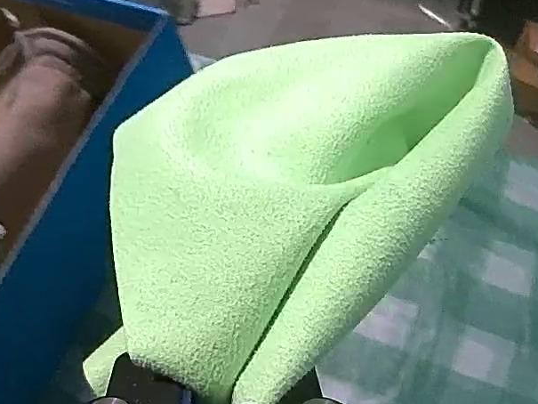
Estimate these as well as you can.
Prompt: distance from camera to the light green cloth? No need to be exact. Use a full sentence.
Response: The scene depth at the light green cloth is 92 mm.

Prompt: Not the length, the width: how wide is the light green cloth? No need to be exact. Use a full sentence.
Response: The estimated width of the light green cloth is 57 mm.

